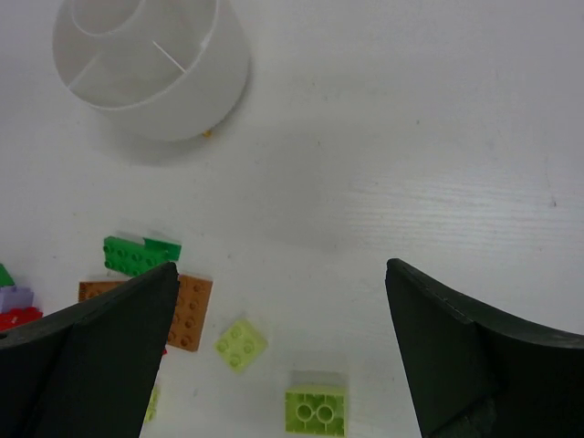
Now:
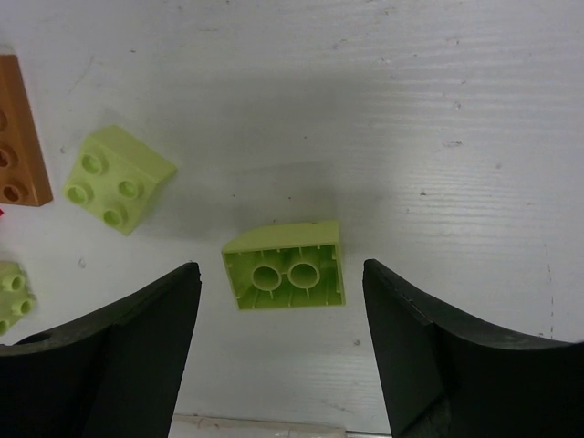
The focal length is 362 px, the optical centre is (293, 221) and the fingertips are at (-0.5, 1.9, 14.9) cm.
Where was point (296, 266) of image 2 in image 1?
[321, 407]
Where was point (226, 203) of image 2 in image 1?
[289, 369]
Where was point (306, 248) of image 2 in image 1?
[328, 396]
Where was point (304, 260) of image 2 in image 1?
[326, 404]
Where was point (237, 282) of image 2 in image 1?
[288, 413]
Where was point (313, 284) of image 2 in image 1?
[329, 421]
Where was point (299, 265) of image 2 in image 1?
[323, 407]
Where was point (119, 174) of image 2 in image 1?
[244, 339]
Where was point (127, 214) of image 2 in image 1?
[242, 362]
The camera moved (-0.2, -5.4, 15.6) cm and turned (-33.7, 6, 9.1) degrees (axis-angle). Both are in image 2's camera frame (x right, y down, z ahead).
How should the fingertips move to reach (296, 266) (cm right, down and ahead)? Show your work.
Match in image 1: (321, 407)
Lens distortion: small
Without the rotation = (321, 407) rotated by (33.7, -6, -9.1) degrees = (291, 177)
Shift in y = 177 - 266 = -89 px
Pixels from centre = 177 - 221 = -44 px
Depth = (focal length * move down - pixels from centre * move ahead) / shift = (362 * (-5.4) - (-44) * 15.6) / (-89) = (-1954.8 - (-686.4)) / (-89) = -1268.4 / (-89) = 14.3 cm
Right of the camera = (x - centre x) * depth / focal length = (296 - 293) * 14.3 / 362 = 0.1 cm
Down from the camera = (y - centre y) * depth / focal length = (266 - 221) * 14.3 / 362 = 1.8 cm
Offset = (right, down, depth) - fingertips = (0.1, 1.8, 14.3) - (-0.5, 1.9, 14.9) = (0.6, -0.1, -0.6) cm
Between the fingers? yes
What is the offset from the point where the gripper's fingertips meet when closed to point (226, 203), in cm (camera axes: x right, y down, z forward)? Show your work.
Match in image 1: (289, 369)
Lens distortion: small
Without the rotation = (289, 369) rotated by (33.7, -6, -9.1) degrees = (257, 150)
Shift in y = 150 - 203 = -53 px
Pixels from centre = 150 - 221 = -71 px
Depth = (focal length * move down - pixels from centre * move ahead) / shift = (362 * (-5.4) - (-71) * 15.6) / (-53) = (-1954.8 - (-1107.6)) / (-53) = -847.2 / (-53) = 16.0 cm
Right of the camera = (x - centre x) * depth / focal length = (226 - 293) * 16.0 / 362 = -3.0 cm
Down from the camera = (y - centre y) * depth / focal length = (203 - 221) * 16.0 / 362 = -0.8 cm
Offset = (right, down, depth) - fingertips = (-3.0, -0.8, 16.0) - (-0.5, 1.9, 14.9) = (-2.5, -2.7, 1.1) cm
Between the fingers? no
